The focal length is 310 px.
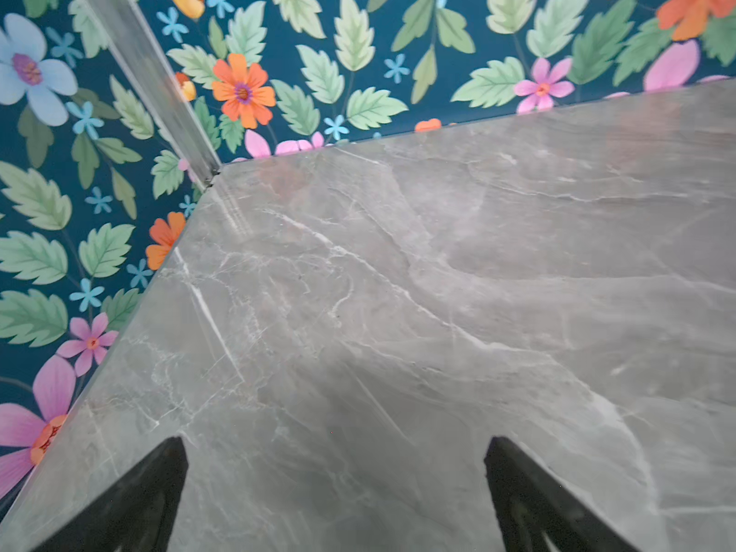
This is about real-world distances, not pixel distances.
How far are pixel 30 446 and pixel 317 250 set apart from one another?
0.32 m

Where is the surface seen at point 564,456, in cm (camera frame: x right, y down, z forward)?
(10.1, 8.8, 17.1)

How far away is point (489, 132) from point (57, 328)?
1.637 feet

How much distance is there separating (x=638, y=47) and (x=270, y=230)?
43.1cm

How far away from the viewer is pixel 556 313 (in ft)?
0.72

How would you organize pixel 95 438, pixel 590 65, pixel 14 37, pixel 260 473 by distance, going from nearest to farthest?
pixel 260 473, pixel 95 438, pixel 14 37, pixel 590 65

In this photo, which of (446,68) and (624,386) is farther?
(446,68)

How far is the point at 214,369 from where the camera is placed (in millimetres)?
235

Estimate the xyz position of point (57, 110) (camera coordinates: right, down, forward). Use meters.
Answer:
(-0.323, -0.162, 0.291)

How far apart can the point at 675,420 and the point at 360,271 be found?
0.673 ft

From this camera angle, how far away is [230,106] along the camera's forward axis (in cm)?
42.1

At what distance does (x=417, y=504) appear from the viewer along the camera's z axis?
165mm

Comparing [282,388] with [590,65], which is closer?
[282,388]

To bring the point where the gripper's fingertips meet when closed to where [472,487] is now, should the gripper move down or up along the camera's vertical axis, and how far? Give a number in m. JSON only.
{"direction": "down", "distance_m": 0.052}

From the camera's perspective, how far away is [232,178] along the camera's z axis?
412mm

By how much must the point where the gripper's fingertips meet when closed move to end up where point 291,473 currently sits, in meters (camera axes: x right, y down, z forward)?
(-0.036, 0.060, 0.089)

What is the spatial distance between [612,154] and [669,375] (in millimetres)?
204

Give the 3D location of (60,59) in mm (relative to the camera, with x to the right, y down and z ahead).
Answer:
(-323, -213, 294)

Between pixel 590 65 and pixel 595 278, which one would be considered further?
pixel 590 65

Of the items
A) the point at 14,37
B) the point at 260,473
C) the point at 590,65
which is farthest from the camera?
the point at 590,65

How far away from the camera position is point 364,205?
1.075ft

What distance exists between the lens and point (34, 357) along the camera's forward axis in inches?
10.30

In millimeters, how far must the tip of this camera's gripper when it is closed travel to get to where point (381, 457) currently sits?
102

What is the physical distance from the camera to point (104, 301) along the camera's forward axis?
0.33m

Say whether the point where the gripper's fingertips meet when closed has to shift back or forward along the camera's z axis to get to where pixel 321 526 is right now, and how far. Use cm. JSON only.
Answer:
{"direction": "forward", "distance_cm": 7.2}

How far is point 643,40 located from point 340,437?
47.1 centimetres

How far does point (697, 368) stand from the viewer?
0.617 feet
